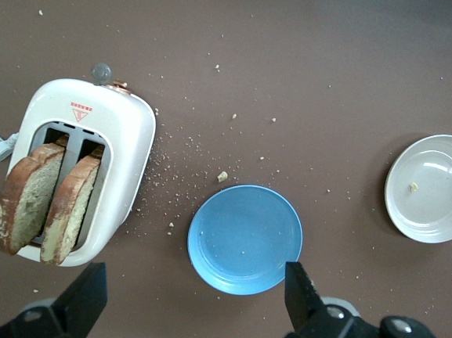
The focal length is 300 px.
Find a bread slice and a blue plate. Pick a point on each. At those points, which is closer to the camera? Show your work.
Bread slice: pixel (22, 204), depth ≈ 28.5 cm
Blue plate: pixel (245, 232), depth ≈ 53.3 cm
Depths: 28.5 < 53.3
Answer: bread slice
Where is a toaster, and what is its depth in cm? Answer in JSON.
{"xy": [99, 114], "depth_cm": 33.7}
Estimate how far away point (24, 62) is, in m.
0.473
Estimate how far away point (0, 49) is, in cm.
46.8
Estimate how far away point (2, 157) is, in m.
0.476
